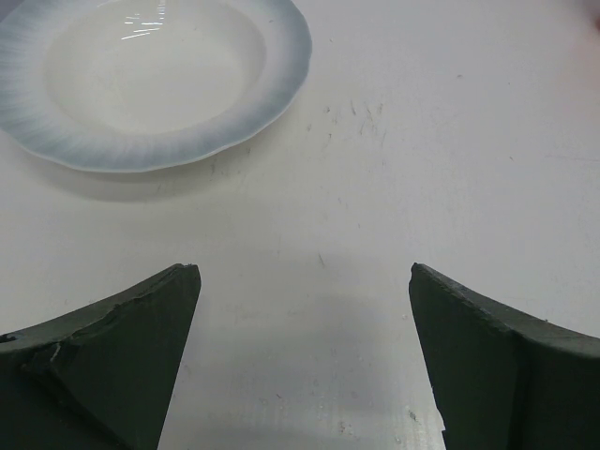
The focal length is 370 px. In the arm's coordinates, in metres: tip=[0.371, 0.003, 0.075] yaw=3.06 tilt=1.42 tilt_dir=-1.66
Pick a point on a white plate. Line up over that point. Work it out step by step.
White plate: at (115, 84)
Where the gripper would land: (295, 316)
Offset right in the image ≈ -0.134 m
Offset up in the image ≈ 0.162 m
Image right, in the arm's axes = (cos(yaw), sin(yaw)) = (cos(3.06), sin(3.06)) = (-0.997, 0.082)
Image up, in the arm's axes = (-sin(yaw), cos(yaw)) = (-0.082, -0.997)
Move = offset right * image right + offset up * image up = -0.134 * (-0.997, 0.082) + 0.162 * (-0.082, -0.997) = (0.120, -0.173) m
Goal = tip + move = (0.371, 0.003) + (0.120, -0.173) = (0.491, -0.170) m
Length of the move = sqrt(0.120^2 + (-0.173)^2) = 0.211 m
Lined up to begin with (within 0.02 m)? 0.211 >= 0.02, so no
